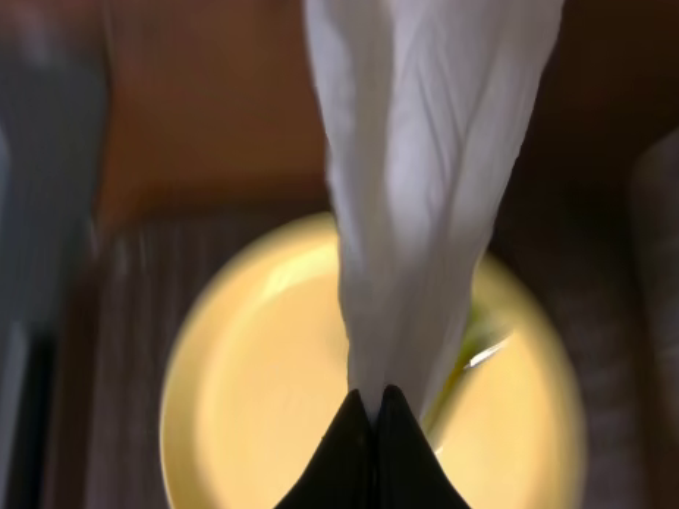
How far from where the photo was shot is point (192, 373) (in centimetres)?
24.8

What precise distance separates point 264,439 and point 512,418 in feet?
0.402

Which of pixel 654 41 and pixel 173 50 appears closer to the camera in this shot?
pixel 654 41

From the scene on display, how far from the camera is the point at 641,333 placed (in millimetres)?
202

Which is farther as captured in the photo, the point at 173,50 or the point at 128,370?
the point at 173,50

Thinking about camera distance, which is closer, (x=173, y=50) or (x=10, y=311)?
(x=10, y=311)

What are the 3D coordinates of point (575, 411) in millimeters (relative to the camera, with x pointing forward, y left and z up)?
(209, -107, -71)

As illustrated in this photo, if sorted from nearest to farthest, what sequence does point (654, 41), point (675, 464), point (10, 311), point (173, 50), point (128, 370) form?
point (675, 464) → point (654, 41) → point (10, 311) → point (128, 370) → point (173, 50)

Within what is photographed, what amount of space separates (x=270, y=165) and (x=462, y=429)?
176 mm

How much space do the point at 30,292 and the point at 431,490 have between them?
273 millimetres

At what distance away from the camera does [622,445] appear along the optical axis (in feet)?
0.659

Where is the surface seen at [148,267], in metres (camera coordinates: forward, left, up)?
(0.289, 0.113, -0.008)

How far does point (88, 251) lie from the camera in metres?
0.300

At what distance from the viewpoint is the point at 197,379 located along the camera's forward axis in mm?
249

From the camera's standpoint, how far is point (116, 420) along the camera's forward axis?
277 mm

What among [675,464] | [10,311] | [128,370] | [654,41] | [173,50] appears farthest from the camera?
[173,50]

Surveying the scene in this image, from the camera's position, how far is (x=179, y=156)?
30.0 centimetres

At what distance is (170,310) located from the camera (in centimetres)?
28.0

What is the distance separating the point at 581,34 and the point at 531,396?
18.6cm

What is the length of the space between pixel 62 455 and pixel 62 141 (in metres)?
0.180

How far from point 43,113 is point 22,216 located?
2.38 inches

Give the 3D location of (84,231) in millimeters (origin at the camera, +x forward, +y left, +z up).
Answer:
(301, 156, 14)

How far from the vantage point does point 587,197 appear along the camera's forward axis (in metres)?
0.223
